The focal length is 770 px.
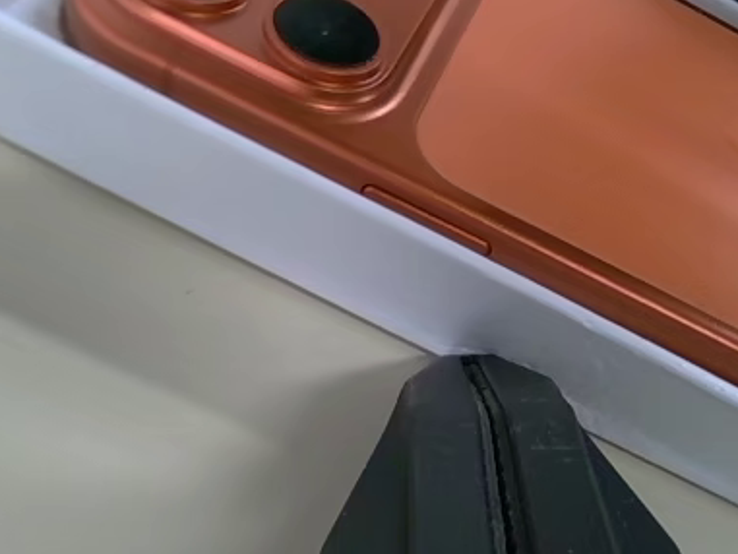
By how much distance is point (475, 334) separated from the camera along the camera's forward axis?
0.094 m

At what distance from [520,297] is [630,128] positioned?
0.037m

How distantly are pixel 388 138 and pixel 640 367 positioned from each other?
40 millimetres

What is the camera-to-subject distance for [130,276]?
0.095m

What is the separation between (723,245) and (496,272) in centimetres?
3.4

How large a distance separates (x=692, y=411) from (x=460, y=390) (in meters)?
0.032

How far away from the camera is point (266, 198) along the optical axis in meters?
0.091

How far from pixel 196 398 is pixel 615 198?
2.25 inches

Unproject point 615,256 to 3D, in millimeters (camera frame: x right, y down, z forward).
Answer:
(29, -2, 91)

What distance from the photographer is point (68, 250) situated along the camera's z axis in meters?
0.094

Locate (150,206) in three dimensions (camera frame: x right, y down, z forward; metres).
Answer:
(-0.028, -0.009, 0.098)

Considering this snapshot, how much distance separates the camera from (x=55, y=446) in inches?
3.23

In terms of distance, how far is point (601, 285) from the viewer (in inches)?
3.50

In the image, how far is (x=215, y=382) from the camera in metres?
0.090

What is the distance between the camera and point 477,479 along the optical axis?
0.211 feet

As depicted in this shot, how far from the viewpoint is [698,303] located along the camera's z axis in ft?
0.298

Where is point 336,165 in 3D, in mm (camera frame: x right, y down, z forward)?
(-4, -13, 88)
